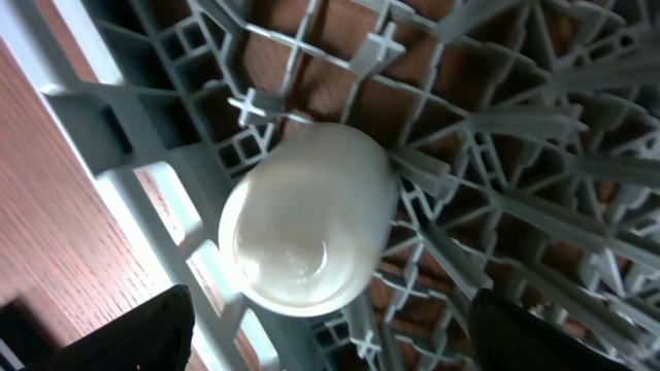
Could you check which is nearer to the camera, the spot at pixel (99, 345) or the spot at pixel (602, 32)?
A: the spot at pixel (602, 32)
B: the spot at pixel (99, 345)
B
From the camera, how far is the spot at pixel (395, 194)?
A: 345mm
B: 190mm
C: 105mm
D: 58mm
B
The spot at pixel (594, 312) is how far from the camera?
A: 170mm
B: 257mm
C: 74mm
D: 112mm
A
